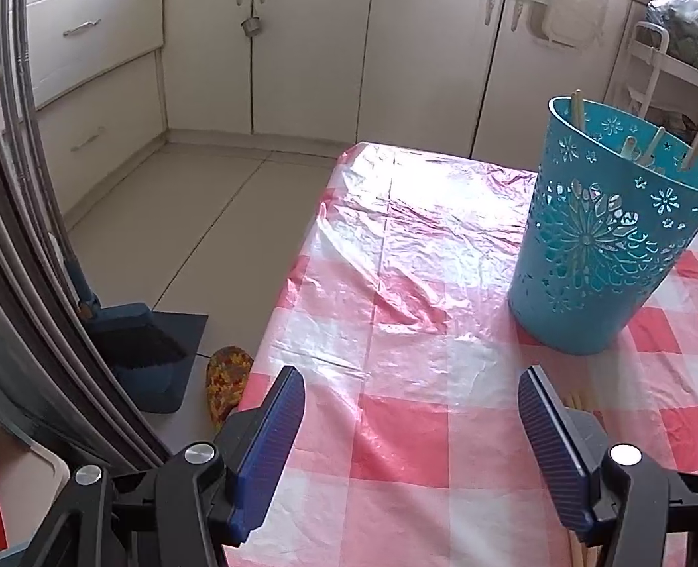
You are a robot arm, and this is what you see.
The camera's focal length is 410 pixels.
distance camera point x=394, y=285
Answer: 31.4 centimeters
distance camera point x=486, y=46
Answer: 96.7 centimeters
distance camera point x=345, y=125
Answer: 125.3 centimeters
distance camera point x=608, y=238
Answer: 19.8 centimeters
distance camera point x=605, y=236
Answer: 19.8 centimeters
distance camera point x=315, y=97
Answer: 120.4 centimeters
